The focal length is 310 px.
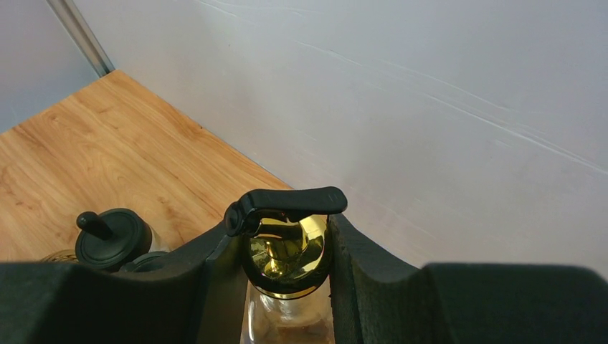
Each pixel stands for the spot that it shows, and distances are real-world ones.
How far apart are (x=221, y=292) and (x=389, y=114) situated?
0.616 feet

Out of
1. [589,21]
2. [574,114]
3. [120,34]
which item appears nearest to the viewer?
[589,21]

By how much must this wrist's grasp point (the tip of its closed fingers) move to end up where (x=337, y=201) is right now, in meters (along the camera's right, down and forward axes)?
(0.018, -0.009, -0.048)

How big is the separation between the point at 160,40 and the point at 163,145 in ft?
0.544

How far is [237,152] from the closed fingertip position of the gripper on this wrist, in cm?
35.3

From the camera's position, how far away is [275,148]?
398mm

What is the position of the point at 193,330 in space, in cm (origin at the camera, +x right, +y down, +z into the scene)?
(-2.4, 3.5, 6.7)

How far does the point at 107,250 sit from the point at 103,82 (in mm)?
459

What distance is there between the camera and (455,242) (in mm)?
282

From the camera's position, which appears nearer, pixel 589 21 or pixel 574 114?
pixel 589 21

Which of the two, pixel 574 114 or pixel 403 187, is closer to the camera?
pixel 574 114

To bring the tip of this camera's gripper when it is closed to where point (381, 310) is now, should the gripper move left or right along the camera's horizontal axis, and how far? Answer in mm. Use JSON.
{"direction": "right", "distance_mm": 19}

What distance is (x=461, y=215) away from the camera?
254 millimetres

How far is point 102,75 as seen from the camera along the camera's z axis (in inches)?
25.36

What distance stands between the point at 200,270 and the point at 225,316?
28 mm

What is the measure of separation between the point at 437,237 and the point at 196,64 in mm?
343

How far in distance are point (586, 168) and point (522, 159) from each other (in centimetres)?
2.9

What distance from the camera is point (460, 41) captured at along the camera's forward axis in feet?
0.547

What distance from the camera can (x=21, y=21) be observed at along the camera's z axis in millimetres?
520

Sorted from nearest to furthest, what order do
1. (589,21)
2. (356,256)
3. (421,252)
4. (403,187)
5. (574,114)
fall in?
1. (356,256)
2. (589,21)
3. (574,114)
4. (403,187)
5. (421,252)

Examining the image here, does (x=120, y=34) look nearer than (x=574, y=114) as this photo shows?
No

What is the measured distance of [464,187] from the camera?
0.232 meters

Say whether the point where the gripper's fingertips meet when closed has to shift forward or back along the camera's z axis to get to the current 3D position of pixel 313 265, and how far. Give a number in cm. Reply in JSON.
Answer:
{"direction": "back", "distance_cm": 3.8}

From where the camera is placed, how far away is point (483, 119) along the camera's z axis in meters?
0.187

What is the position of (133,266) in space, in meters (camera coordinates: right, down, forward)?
(-0.146, 0.084, 0.267)

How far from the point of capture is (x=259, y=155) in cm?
44.3

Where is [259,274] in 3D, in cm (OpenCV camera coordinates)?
(-1.5, 3.7, 11.0)
